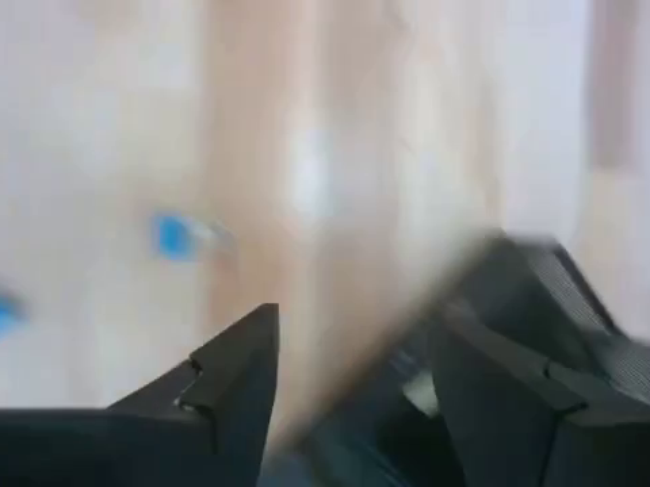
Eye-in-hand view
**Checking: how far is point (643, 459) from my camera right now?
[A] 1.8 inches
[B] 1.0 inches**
A

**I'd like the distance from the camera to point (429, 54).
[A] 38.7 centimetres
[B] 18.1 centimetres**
B

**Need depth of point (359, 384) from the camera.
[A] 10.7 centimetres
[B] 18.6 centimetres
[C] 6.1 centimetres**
B

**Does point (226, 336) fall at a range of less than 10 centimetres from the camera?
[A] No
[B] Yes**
B

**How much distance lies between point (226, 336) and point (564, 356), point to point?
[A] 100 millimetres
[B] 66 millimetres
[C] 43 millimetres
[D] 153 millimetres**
D

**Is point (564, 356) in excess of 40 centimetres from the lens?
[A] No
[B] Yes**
A

